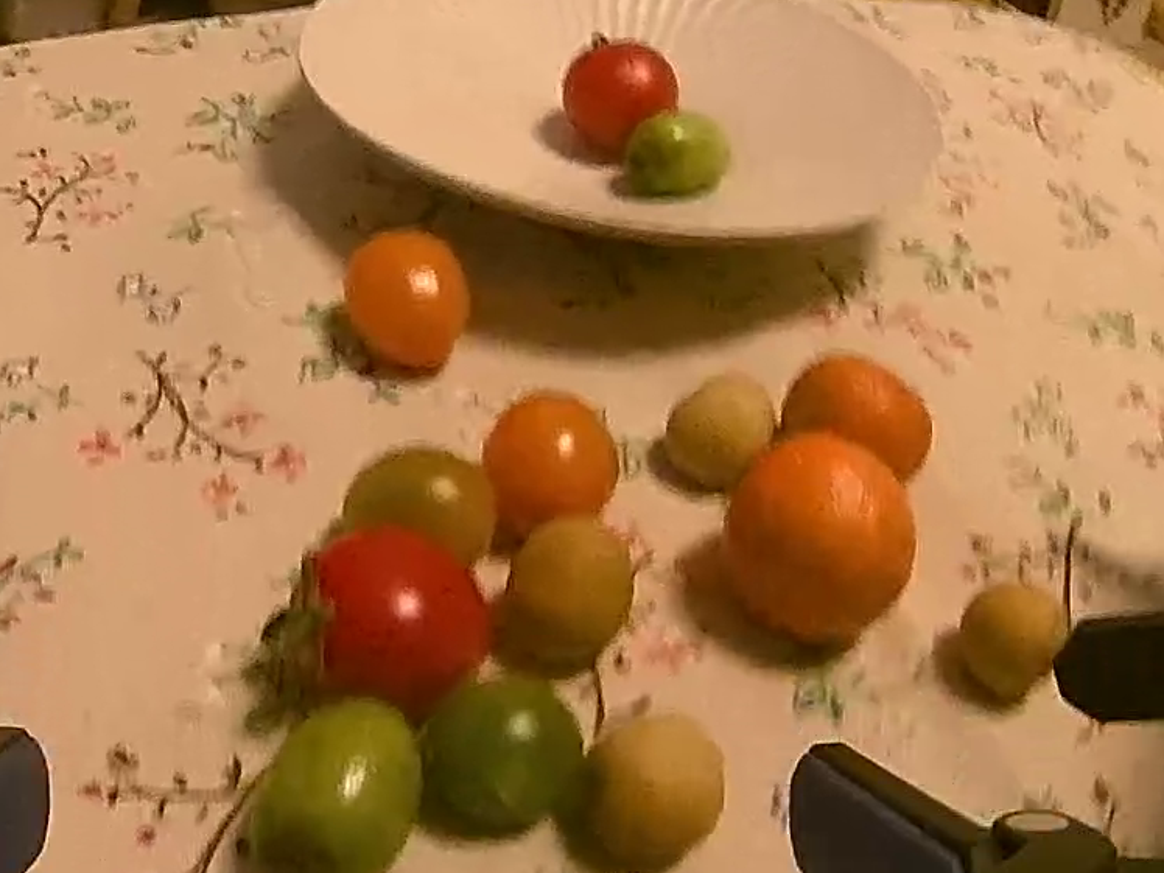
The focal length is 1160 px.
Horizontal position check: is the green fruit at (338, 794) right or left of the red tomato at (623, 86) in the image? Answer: left
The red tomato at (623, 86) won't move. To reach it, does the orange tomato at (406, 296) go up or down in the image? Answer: up
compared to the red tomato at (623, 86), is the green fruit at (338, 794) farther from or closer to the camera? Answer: closer
